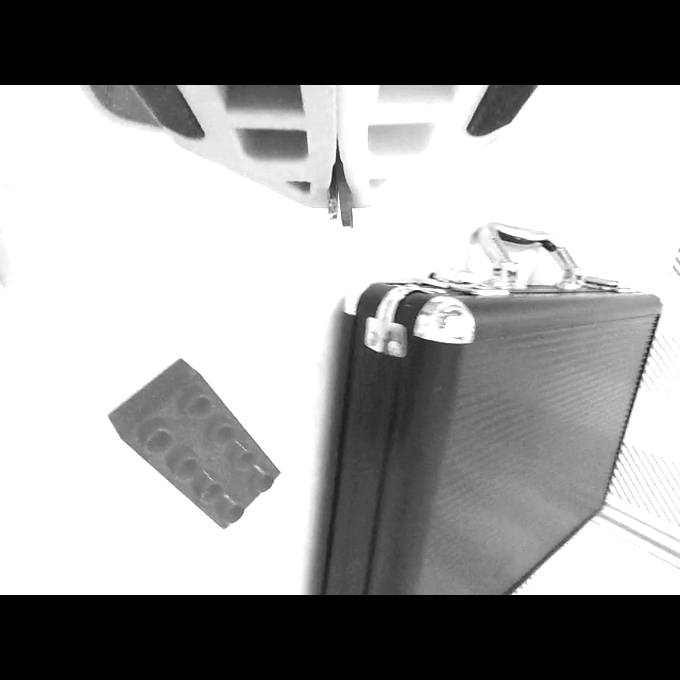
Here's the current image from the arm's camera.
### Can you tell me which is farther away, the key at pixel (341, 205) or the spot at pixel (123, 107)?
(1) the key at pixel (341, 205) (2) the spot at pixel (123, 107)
2

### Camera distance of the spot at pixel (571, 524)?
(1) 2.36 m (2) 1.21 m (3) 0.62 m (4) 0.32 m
4

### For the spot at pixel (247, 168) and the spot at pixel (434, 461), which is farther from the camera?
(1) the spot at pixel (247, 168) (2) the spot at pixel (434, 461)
2

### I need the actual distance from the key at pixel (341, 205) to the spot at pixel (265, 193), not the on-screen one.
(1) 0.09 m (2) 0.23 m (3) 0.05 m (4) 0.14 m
1

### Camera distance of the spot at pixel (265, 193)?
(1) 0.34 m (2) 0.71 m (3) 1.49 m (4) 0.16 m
4

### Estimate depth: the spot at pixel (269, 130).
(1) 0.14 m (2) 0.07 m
2

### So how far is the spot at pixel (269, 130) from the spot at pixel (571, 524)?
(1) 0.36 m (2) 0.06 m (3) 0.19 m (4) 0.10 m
1

